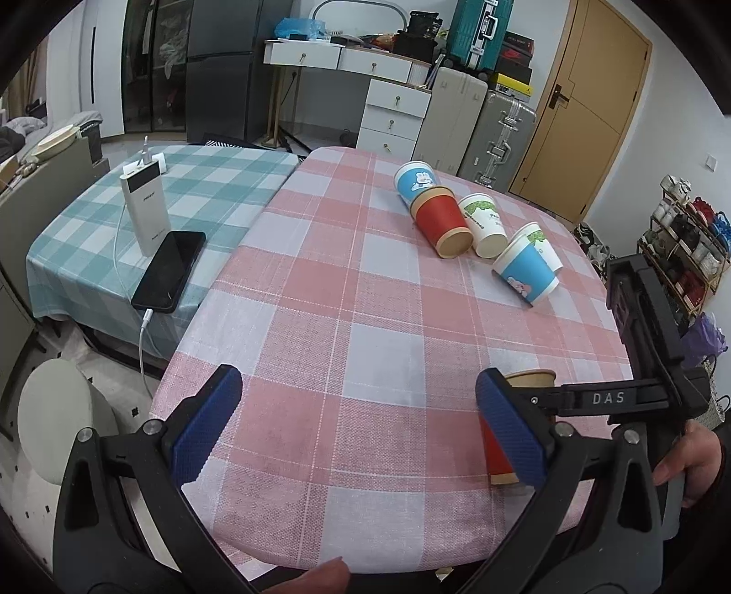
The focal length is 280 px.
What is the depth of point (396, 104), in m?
1.324
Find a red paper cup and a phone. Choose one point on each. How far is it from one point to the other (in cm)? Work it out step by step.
Red paper cup: pixel (435, 211), depth ≈ 35.1 cm
Phone: pixel (161, 287), depth ≈ 32.9 cm
Difference in the image plane ≈ 39.3 cm
Depth difference = 35.1 − 32.9 = 2.2 cm
Total distance = √(difference in the image plane² + depth difference²) = √(39.3² + 2.2²) = 39.4 cm
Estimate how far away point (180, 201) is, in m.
0.489
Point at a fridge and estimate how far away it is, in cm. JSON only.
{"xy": [229, 79], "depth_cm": 121.9}
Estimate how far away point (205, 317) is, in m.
0.233
